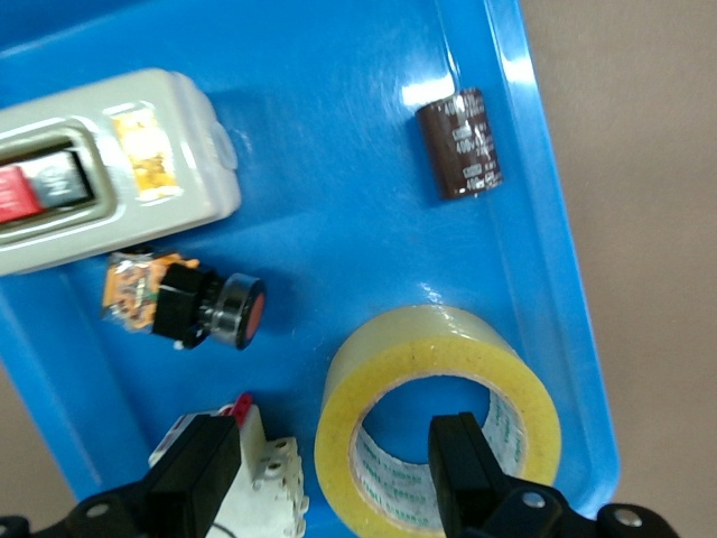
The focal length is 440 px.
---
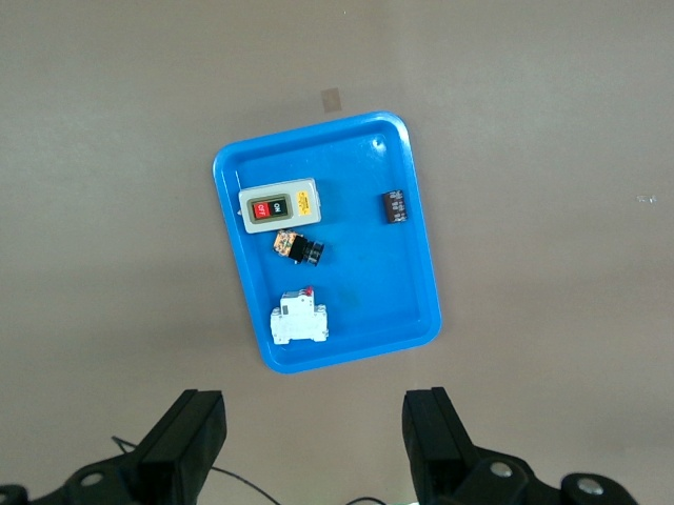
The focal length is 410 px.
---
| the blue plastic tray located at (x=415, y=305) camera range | 0.608 meters |
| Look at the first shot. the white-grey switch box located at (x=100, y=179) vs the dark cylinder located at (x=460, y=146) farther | the dark cylinder |
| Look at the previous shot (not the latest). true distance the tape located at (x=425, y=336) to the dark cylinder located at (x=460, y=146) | 0.082 meters |
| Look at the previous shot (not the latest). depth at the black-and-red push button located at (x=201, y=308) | 0.194 meters |
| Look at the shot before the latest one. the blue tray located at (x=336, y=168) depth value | 0.208 meters |
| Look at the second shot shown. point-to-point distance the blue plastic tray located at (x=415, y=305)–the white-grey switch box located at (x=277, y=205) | 0.252 meters |
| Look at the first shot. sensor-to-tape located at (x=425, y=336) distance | 0.188 meters |
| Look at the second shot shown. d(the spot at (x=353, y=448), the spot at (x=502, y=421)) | 0.244 meters |
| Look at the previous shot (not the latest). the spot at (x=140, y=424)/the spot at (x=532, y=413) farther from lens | the spot at (x=140, y=424) |
